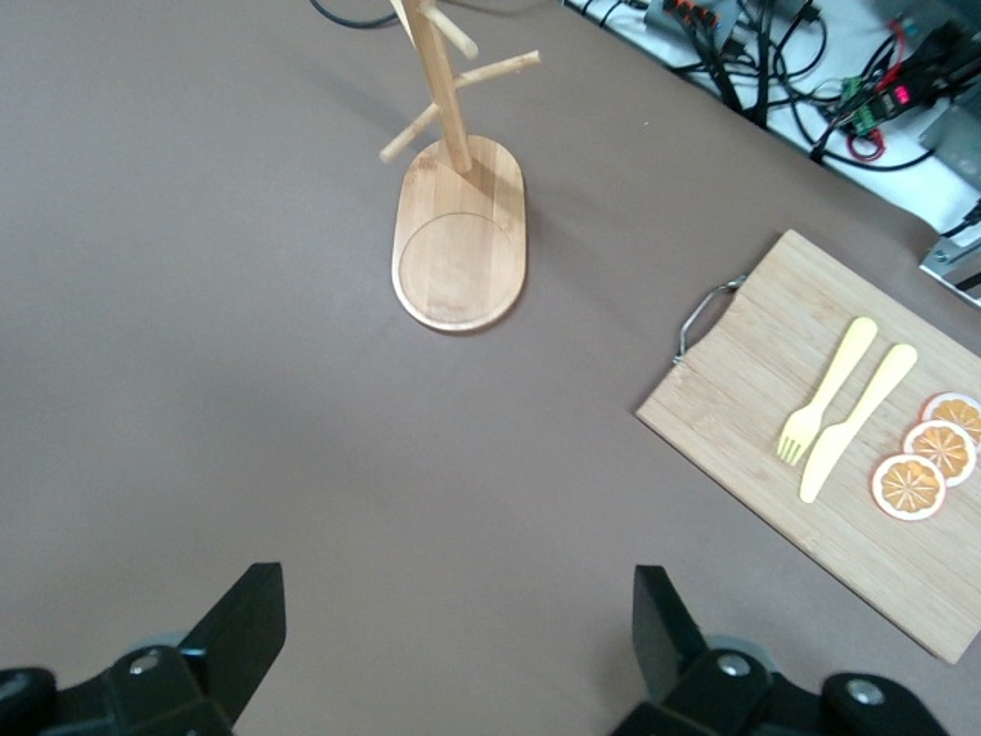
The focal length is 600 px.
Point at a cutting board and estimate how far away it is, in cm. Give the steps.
Pixel: (724, 402)
Edges: (793, 541), (952, 340)
Apparent size = √((952 - 793)² + (541 - 340)²) = 256 px
Physical size ≈ 23.8 cm
Depth = focal length × physical size / apparent size = 600 × 23.8 / 256 = 55.8 cm
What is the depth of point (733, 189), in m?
0.606
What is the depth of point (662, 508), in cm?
54.7
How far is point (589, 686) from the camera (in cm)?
52.1
